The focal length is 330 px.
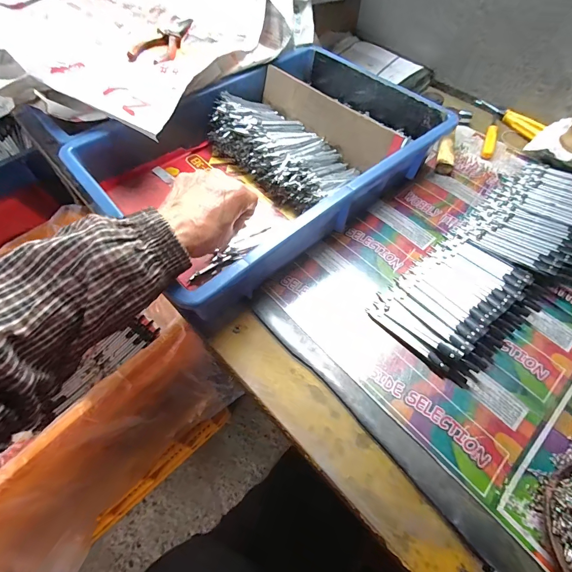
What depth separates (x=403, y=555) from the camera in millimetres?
256

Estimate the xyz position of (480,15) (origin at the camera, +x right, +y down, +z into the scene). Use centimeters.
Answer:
(31.7, -44.2, 53.6)

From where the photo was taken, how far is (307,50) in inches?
20.68

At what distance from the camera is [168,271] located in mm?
263

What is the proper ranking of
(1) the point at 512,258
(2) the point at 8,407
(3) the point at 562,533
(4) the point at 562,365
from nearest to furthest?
1. (2) the point at 8,407
2. (3) the point at 562,533
3. (4) the point at 562,365
4. (1) the point at 512,258

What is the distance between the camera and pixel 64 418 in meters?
0.407

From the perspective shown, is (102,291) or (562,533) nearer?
(102,291)

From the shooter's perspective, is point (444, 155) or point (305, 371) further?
point (444, 155)

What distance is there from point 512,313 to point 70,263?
41.5 centimetres

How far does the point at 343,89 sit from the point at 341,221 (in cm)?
28.6

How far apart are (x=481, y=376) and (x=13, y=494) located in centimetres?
56.6

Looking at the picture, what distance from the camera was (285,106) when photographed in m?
0.506

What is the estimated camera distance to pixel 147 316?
0.695m

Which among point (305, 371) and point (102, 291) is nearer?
point (102, 291)

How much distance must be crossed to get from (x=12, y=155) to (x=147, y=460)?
2.163 feet

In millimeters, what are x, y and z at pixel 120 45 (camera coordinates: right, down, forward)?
(-233, -339, 448)

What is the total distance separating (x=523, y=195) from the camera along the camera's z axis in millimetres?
452

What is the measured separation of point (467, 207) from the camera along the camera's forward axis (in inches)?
17.90

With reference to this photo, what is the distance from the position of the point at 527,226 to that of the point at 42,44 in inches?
25.43

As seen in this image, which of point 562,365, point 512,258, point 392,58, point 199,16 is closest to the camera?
point 562,365

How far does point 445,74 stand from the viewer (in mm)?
610

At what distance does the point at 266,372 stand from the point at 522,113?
1.966ft

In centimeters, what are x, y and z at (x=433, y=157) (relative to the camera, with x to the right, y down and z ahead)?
(22.6, -19.7, 50.4)
